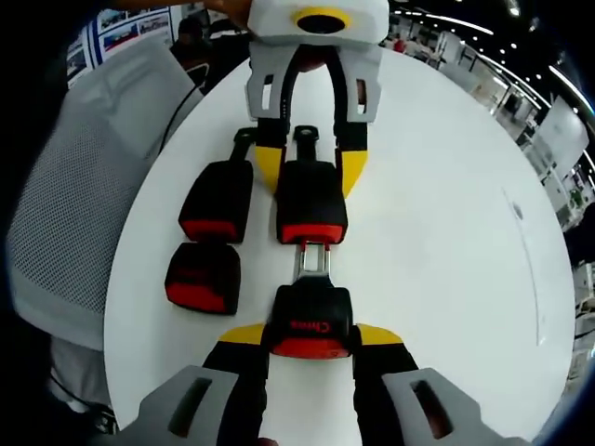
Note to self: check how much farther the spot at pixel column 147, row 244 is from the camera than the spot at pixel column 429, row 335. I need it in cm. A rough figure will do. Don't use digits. two centimetres
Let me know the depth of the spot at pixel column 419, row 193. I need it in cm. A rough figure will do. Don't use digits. twenty centimetres
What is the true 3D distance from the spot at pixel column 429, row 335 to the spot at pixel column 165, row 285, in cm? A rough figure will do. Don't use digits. twenty-one centimetres
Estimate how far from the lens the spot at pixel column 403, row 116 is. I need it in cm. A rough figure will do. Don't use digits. twenty-eight centimetres
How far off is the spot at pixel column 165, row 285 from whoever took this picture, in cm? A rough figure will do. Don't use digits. eleven centimetres
